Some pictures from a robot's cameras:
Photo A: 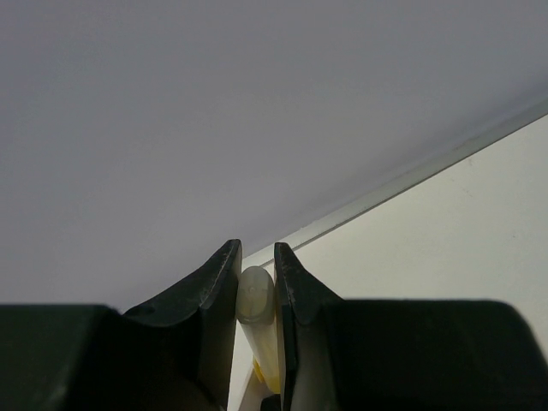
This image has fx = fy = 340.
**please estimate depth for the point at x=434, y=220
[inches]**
around 15.0 inches

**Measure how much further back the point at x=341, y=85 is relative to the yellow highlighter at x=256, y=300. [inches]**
around 7.4 inches

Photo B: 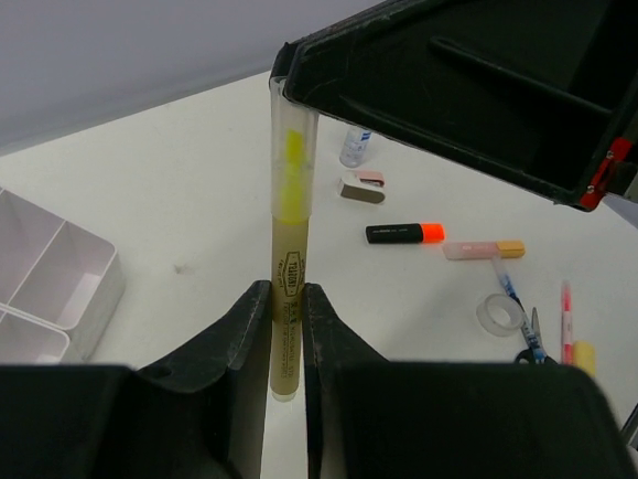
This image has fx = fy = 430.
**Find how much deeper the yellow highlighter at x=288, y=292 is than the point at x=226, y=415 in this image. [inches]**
around 2.8 inches

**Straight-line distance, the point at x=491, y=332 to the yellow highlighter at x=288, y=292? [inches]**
around 17.8 inches

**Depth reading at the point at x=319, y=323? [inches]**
around 4.1 inches

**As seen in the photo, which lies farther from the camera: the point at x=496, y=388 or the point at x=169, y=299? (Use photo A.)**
the point at x=169, y=299

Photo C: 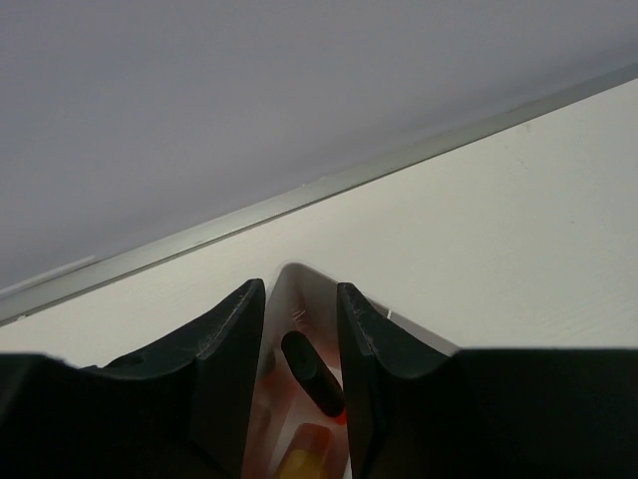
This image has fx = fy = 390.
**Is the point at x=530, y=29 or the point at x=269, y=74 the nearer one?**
the point at x=269, y=74

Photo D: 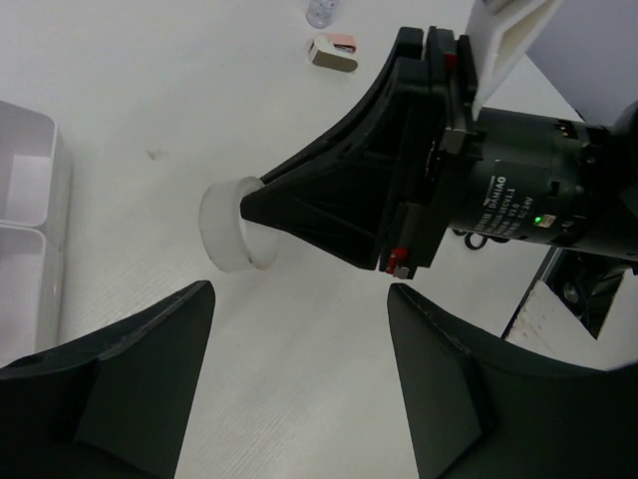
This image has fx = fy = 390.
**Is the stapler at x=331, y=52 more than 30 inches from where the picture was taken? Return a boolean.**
false

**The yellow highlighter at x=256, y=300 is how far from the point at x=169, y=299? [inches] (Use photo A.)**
around 1.8 inches

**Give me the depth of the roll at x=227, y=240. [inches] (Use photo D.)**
around 7.7 inches

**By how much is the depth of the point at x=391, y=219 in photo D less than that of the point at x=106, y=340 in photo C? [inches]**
4.4 inches

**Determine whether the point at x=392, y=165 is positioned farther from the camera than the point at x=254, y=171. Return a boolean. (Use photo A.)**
true

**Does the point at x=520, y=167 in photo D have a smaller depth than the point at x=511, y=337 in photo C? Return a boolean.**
true

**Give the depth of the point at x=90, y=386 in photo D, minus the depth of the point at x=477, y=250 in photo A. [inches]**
-10.9 inches

